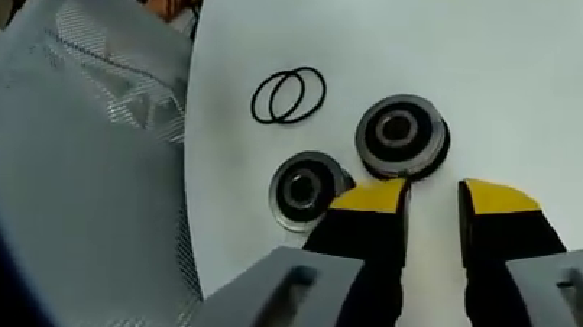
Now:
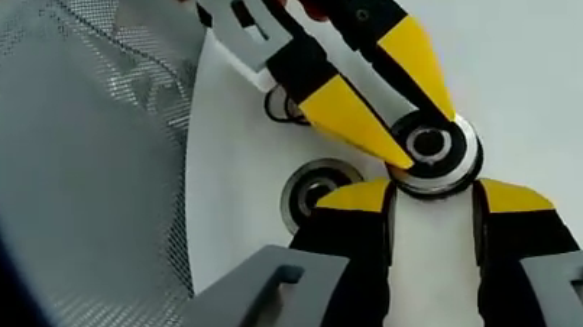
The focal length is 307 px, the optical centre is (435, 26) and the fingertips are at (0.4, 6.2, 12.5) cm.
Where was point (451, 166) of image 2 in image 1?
[417, 149]
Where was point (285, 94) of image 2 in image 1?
[269, 96]
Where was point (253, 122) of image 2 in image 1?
[241, 125]
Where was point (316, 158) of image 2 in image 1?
[298, 152]
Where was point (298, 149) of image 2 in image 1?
[283, 147]
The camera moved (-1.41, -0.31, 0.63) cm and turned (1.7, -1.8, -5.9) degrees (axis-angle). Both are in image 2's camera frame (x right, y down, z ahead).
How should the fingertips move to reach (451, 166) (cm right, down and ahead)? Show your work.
In image 1: (417, 149)
Lens distortion: too large to triangulate
Depth ≈ 11.7 cm
Right of the camera ≈ 0.7 cm
Down from the camera ≈ 5.7 cm
Offset = (right, down, depth) - fingertips = (0.7, 5.7, 11.7) - (0.4, 6.2, 12.5) = (0.3, -0.5, -0.8) cm
Between the fingers? yes
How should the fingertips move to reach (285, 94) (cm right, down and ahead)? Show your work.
In image 1: (269, 96)
Lens distortion: too large to triangulate
Depth ≈ 17.6 cm
Right of the camera ≈ -9.6 cm
Down from the camera ≈ 4.4 cm
Offset = (right, down, depth) - fingertips = (-9.6, 4.4, 17.6) - (0.4, 6.2, 12.5) = (-10.0, -1.8, 5.1) cm
Between the fingers? no
